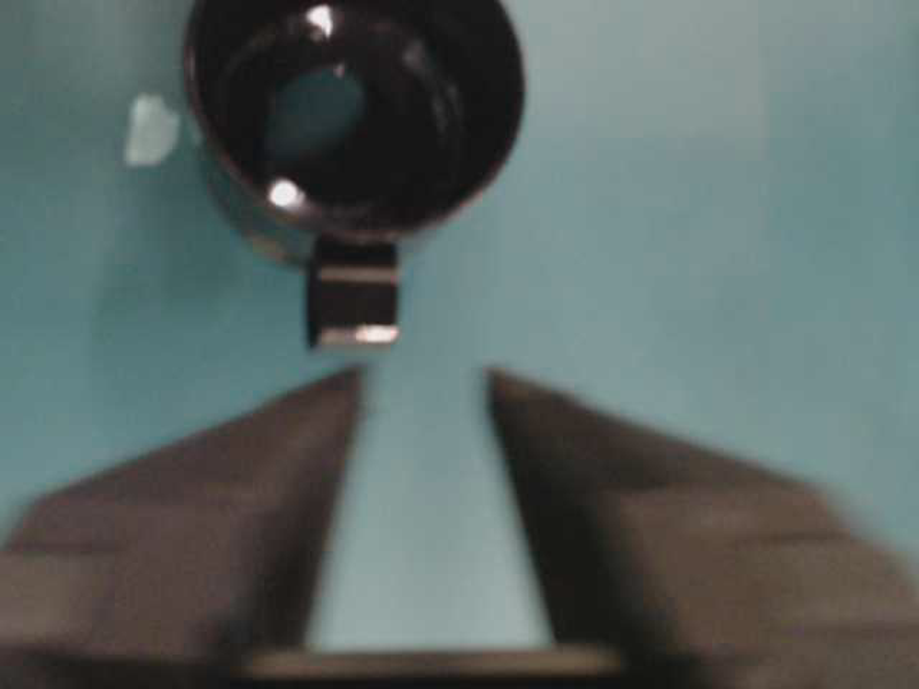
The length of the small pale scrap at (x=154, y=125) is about 2cm.
